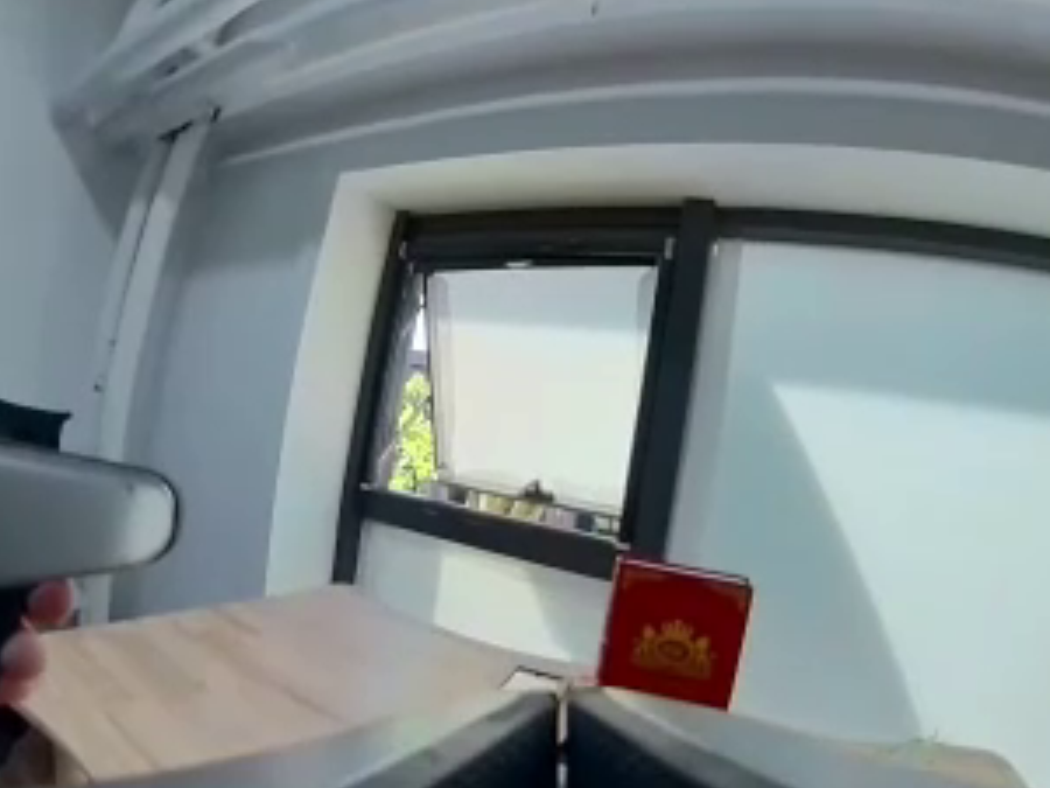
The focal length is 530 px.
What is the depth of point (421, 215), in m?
1.58
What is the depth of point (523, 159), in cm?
114.7
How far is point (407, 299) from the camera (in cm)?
158.9
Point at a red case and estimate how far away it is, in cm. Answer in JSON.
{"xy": [670, 625], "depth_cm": 62.2}
